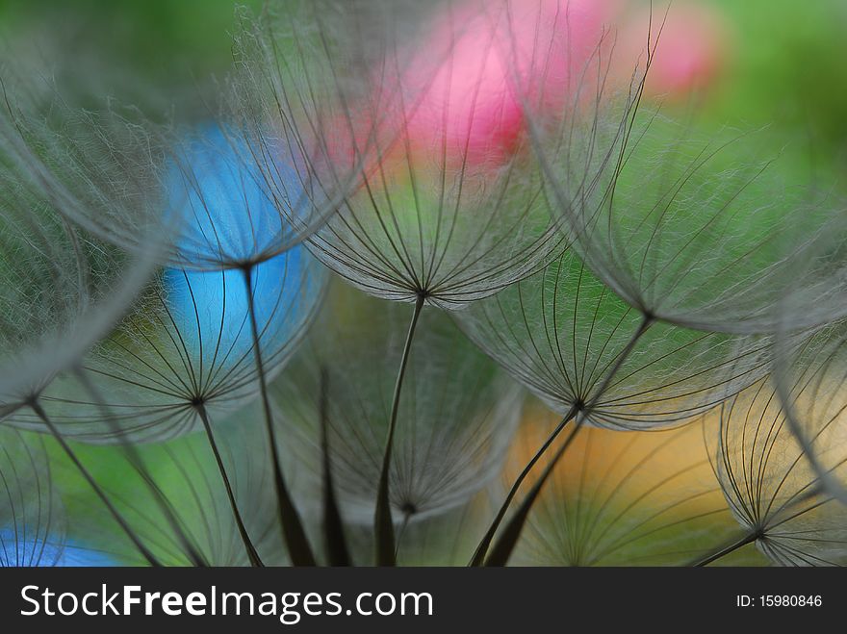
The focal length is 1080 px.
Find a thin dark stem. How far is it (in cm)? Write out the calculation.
Pixel: (283, 494)
Opposite edges: (243, 269), (300, 564)
Apparent span = √((300 - 243)² + (564 - 269)²) = 300 px
True span ≈ 2.4 cm
Depth = focal length · true span / apparent span = 1080 · 2.4 / 300 = 8.6 cm
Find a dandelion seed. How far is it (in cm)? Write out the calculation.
Pixel: (603, 358)
Opposite edges: (471, 338), (765, 372)
Apparent span = √((765 - 471)² + (372 - 338)²) = 296 px
True span ≈ 2.5 cm
Depth = focal length · true span / apparent span = 1080 · 2.5 / 296 = 9.1 cm
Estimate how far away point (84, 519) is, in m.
0.11
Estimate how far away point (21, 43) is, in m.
0.09
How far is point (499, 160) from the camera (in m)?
0.08
